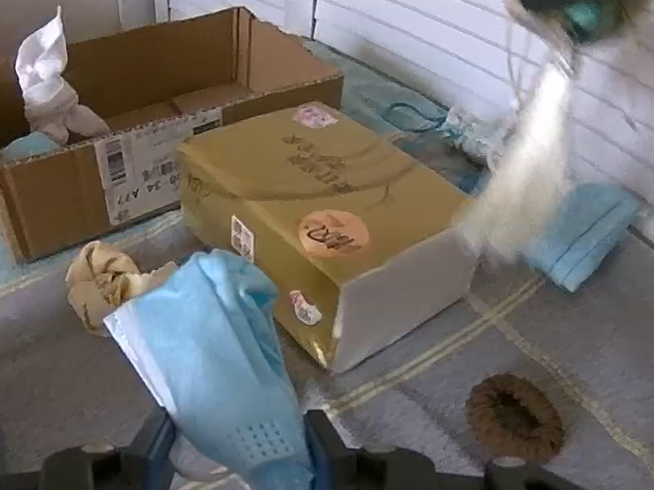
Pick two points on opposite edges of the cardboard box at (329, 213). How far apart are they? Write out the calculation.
Actual span: about 14.0 cm
Opposite edges: (243, 122), (428, 318)
Span in the image = sqrt((428 - 243)^2 + (318 - 122)^2) = 270 px
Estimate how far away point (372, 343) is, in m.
0.265
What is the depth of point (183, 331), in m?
0.146
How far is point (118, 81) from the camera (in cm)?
42.0
